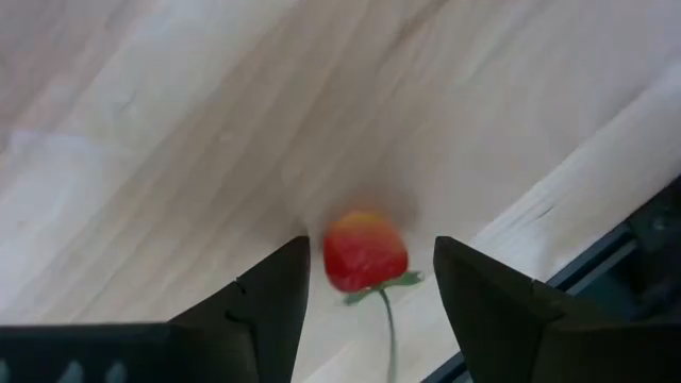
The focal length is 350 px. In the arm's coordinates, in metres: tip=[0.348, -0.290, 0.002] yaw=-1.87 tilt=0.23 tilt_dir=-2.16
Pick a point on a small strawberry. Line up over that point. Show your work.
Small strawberry: pixel (364, 252)
Going straight down, the gripper lands at: (375, 254)
Error right in the picture ≈ -0.004 m
Error up in the picture ≈ 0.002 m
Picture right, in the arm's axes = (cos(yaw), sin(yaw)) = (cos(-1.87), sin(-1.87)) = (-0.295, -0.956)
Picture up, in the arm's axes = (-sin(yaw), cos(yaw)) = (0.956, -0.295)
Move = error right * picture right + error up * picture up = -0.004 * (-0.295, -0.956) + 0.002 * (0.956, -0.295) = (0.003, 0.003) m
New position = tip + move = (0.348, -0.290) + (0.003, 0.003) = (0.351, -0.287) m
Length of the move = sqrt(0.003^2 + 0.003^2) = 0.004 m
Lined up before the move (within 0.02 m)? 0.004 < 0.02, so yes
